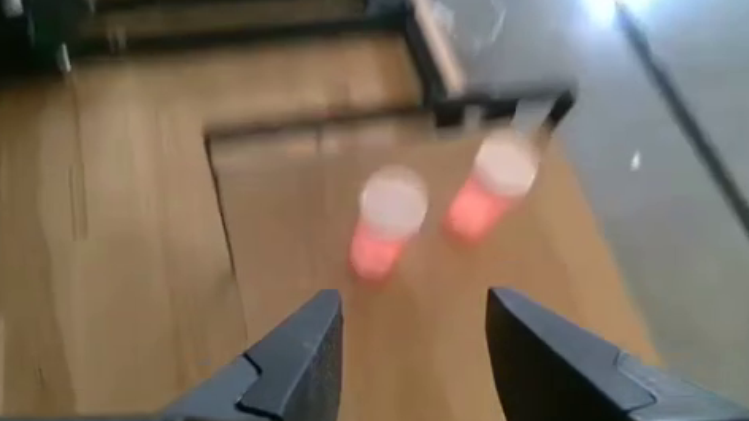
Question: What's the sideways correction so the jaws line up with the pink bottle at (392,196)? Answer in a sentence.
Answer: Lining my fingers up with the pink bottle at (392,196) takes a sideways move of 0.3 cm left.

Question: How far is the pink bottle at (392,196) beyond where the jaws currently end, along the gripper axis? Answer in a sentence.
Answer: The forward offset of the pink bottle at (392,196) from the gripper's fingertips along the tool axis is 9.8 cm.

